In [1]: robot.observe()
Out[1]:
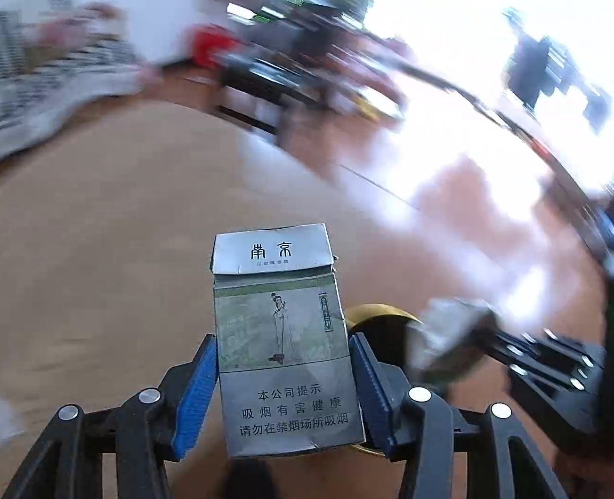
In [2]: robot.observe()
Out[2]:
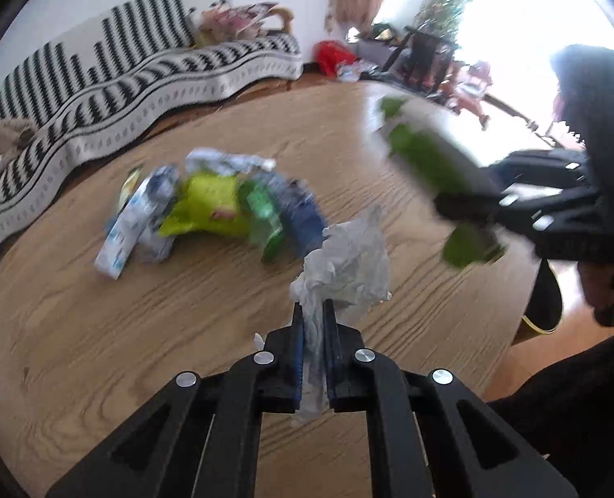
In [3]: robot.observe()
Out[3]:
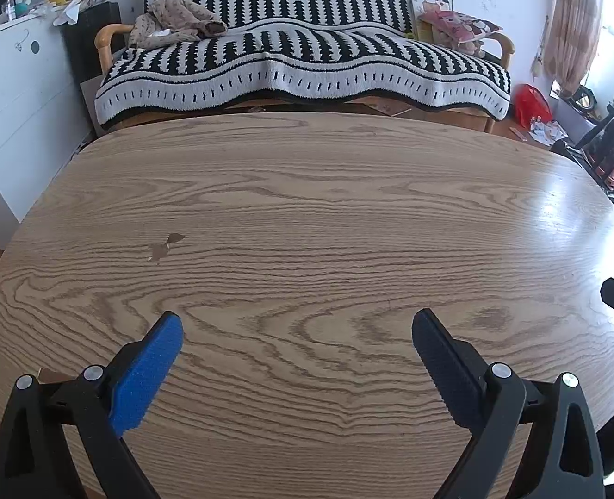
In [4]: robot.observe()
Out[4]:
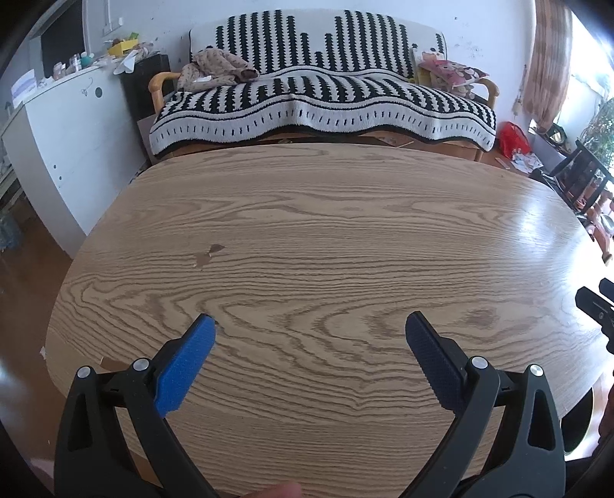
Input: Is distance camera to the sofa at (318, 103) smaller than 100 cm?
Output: yes
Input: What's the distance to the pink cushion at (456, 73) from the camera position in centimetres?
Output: 78.2 cm
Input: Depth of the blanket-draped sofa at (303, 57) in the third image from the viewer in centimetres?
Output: 73.7 cm
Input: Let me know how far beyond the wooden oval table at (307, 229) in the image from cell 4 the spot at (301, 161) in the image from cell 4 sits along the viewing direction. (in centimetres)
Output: 10.9 cm
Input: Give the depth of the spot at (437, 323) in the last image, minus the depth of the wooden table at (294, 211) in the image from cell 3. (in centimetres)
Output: -9.3 cm
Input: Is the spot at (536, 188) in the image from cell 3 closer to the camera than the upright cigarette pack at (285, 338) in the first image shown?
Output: no
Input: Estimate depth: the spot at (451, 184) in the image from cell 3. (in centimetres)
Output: 33.8 cm
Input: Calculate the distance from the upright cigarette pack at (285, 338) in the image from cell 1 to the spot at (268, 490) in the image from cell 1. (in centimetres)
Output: 16.8 cm
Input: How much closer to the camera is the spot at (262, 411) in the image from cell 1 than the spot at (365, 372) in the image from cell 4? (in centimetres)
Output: 8.4 cm
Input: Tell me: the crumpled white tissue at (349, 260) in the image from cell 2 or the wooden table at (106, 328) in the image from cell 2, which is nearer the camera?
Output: the crumpled white tissue
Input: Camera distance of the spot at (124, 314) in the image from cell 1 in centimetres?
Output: 20.4 cm
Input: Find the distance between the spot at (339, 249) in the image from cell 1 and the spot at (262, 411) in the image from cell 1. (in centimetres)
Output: 21.2 cm
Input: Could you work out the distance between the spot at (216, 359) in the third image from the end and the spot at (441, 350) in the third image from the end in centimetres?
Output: 17.1 cm
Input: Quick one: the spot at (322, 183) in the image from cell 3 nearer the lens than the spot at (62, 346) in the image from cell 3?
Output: no
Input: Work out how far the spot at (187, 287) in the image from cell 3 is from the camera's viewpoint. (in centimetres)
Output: 23.3 cm
